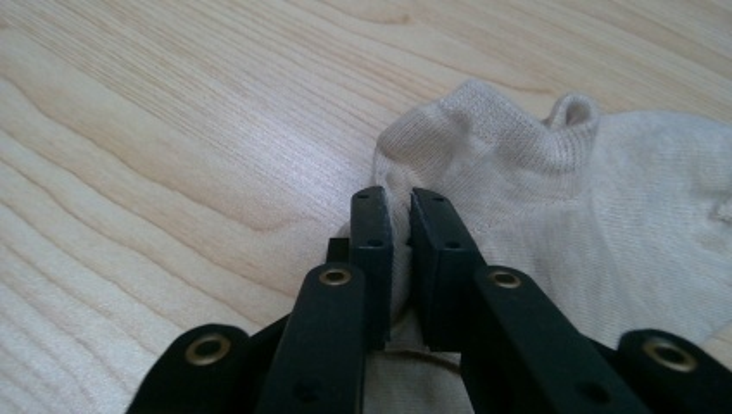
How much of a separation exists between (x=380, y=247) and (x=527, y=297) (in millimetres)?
30

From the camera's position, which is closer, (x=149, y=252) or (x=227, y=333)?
(x=227, y=333)

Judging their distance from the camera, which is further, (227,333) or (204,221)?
(204,221)

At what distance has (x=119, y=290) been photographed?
106 millimetres

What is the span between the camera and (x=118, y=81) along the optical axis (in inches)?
5.17

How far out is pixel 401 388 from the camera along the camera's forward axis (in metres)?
0.103

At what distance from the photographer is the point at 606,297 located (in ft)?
0.320

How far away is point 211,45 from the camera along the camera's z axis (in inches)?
5.56

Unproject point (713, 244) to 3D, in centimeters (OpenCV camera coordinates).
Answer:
(10.2, 1.1, 10.8)

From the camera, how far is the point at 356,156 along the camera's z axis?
12.8 cm

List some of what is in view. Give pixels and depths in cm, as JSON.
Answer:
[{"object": "white sock", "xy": [553, 206], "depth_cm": 10.8}]

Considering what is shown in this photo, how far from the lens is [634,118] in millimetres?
130

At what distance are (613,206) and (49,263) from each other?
166mm

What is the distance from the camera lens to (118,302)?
105 mm

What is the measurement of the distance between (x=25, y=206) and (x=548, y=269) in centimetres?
15.3

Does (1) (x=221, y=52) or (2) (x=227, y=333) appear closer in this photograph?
(2) (x=227, y=333)

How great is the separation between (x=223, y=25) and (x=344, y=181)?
82 millimetres

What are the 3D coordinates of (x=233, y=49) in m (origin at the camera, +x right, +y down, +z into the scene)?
(-0.049, -0.060, 0.141)
